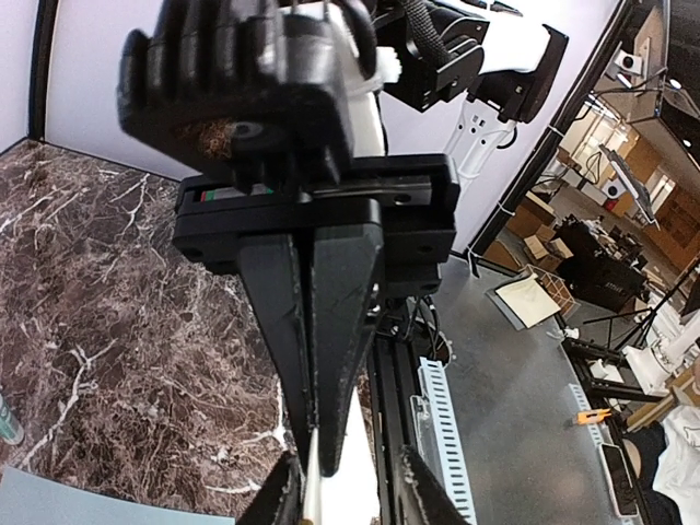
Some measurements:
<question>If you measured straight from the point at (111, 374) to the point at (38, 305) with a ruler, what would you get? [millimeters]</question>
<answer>Approximately 131 mm.</answer>
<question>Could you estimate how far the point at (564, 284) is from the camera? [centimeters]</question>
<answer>Approximately 301.6 cm.</answer>
